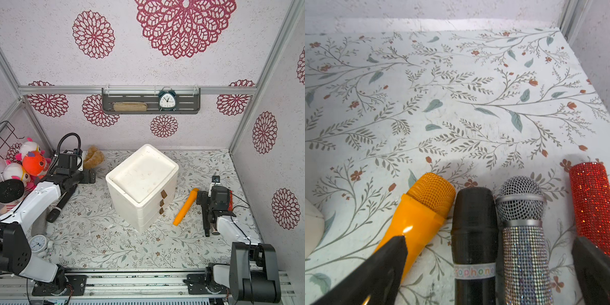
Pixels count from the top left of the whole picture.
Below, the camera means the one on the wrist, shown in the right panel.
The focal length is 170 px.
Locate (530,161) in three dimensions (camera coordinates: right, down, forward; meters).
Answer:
(0.098, 0.011, 0.218)

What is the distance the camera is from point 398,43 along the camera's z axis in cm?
36.3

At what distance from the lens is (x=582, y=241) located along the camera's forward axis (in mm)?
80

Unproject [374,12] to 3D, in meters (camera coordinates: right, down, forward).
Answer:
(-0.167, -0.273, 0.397)

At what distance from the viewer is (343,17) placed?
406 millimetres

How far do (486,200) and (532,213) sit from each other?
44 mm

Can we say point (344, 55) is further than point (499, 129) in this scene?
Yes

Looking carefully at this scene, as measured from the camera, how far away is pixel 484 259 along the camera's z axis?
0.148 meters

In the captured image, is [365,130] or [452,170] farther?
[365,130]

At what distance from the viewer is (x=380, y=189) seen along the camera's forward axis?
0.739 feet

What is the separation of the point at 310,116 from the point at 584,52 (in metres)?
0.521

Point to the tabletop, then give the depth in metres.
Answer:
(430, 104), 0.281 metres

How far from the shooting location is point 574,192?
17.4cm

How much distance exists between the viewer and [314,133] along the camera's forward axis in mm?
275

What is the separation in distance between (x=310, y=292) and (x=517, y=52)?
415 millimetres

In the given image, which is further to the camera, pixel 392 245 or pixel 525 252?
pixel 525 252

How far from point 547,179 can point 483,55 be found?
248mm

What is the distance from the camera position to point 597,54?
0.308m
